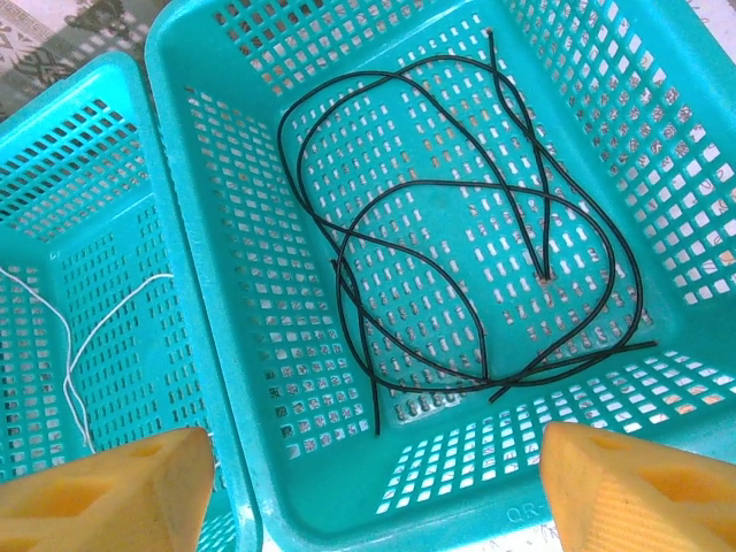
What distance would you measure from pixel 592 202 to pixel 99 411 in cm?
42.3

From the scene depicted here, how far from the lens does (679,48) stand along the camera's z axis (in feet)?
0.61

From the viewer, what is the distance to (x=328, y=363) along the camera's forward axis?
0.29m

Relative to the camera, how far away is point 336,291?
1.079 ft

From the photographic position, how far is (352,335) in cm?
31.9

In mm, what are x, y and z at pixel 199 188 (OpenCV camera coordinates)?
(-102, -52, 265)

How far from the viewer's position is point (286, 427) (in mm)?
234

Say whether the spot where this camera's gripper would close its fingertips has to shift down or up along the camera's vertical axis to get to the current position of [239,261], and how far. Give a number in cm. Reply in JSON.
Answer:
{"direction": "up", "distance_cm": 4.4}

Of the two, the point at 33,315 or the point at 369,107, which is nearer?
the point at 369,107

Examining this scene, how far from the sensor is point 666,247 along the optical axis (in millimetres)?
245

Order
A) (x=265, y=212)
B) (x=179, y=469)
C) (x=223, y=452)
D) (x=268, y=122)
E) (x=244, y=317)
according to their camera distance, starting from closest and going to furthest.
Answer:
(x=179, y=469), (x=223, y=452), (x=244, y=317), (x=265, y=212), (x=268, y=122)

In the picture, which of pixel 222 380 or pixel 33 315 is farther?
pixel 33 315

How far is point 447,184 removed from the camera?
316 millimetres

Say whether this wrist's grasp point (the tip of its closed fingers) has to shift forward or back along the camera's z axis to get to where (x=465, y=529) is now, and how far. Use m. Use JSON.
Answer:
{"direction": "forward", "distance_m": 0.088}

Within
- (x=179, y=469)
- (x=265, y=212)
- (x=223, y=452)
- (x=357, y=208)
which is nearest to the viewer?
(x=179, y=469)

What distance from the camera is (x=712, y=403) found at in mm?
172

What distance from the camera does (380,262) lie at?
0.33m

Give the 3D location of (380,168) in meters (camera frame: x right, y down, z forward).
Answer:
(0.007, -0.081, 0.338)

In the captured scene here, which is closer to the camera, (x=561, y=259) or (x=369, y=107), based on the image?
(x=561, y=259)

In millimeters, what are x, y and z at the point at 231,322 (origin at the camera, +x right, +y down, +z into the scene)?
(-74, 25, 237)

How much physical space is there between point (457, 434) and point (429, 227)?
0.454ft

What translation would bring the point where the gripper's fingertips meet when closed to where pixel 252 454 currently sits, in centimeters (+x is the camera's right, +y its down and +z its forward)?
(-5.9, 5.2, 12.4)

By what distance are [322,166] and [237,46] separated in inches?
4.10

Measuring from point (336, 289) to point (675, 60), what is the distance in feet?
0.76

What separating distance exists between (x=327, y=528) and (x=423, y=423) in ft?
0.34

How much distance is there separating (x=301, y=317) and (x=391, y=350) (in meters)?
0.07

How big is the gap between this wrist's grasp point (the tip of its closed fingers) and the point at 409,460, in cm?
17.8
